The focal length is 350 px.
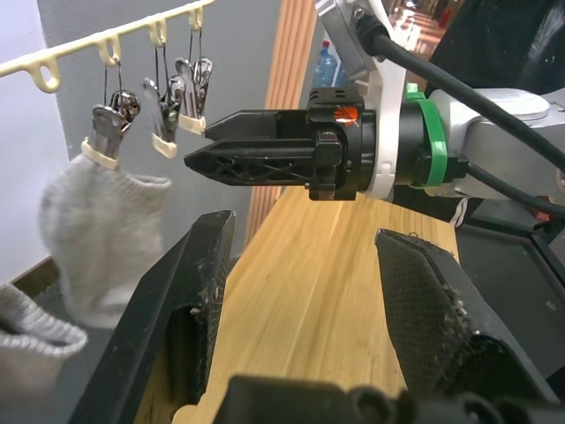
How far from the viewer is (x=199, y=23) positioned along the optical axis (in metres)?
0.187

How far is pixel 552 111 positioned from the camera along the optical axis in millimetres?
179

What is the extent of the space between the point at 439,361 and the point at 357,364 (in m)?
0.324

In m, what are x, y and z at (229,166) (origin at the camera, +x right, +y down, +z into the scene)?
(-0.026, -0.023, 0.175)

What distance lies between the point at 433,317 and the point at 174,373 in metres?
0.052

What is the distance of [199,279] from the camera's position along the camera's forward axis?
6.6 cm

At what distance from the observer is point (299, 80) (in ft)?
1.935

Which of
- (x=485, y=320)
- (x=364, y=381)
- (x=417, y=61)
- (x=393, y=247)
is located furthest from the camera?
(x=364, y=381)

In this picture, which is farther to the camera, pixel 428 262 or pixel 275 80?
pixel 275 80

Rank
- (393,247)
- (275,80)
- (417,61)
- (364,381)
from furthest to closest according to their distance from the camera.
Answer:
(275,80) → (364,381) → (417,61) → (393,247)

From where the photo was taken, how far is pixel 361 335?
38.9 centimetres

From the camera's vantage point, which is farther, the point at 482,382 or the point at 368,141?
the point at 368,141

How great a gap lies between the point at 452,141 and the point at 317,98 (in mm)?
74

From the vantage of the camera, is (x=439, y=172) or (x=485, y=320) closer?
(x=485, y=320)

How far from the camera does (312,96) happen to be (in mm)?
191

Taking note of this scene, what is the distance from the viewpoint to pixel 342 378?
0.346m

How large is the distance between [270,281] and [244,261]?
5.2cm

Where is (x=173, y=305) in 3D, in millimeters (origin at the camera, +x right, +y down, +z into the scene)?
(-19, 17, 61)

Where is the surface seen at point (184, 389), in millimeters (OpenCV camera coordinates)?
(-19, 35, 68)

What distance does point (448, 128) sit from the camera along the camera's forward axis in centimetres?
17.7

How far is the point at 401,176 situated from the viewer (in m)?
0.185

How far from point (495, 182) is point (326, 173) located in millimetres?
91

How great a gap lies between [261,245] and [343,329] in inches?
6.82
